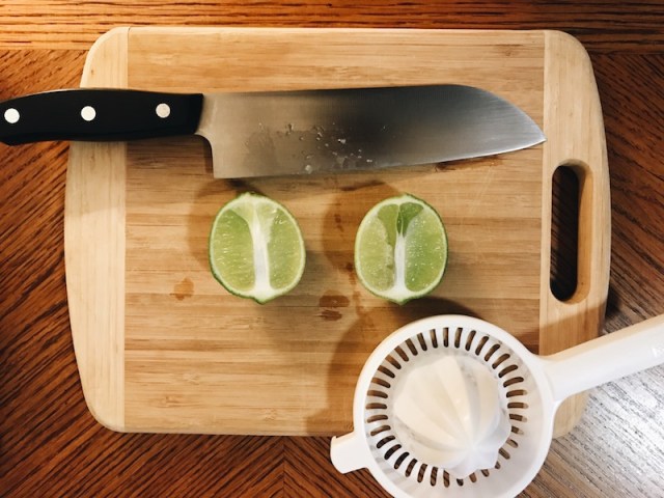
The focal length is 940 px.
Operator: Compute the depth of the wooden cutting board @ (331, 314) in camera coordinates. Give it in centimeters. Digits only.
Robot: 50.2
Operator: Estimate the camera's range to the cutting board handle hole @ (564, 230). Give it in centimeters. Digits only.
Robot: 51.7
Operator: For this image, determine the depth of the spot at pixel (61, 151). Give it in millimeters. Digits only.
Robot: 516
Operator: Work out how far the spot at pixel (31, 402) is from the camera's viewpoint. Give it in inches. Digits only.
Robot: 20.7
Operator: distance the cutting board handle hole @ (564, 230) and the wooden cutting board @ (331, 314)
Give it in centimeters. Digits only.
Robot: 13.8
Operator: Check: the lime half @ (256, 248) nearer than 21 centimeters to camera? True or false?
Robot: False
